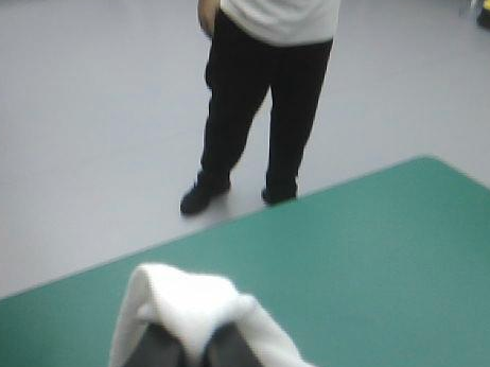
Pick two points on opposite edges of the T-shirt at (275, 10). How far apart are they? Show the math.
Actual span ≈ 33.2 cm
Opposite edges: (223, 10), (338, 10)
Apparent span = 338 - 223 = 115 px
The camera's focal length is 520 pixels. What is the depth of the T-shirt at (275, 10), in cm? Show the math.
Depth = focal length × actual span / apparent span = 520 × 33.2 / 115 = 150.1 cm
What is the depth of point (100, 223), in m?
2.161
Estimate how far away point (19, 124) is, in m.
2.899
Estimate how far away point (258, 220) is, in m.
0.918
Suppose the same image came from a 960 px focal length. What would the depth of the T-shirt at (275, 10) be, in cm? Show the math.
Depth = focal length × actual span / apparent span = 960 × 33.2 / 115 = 277.1 cm
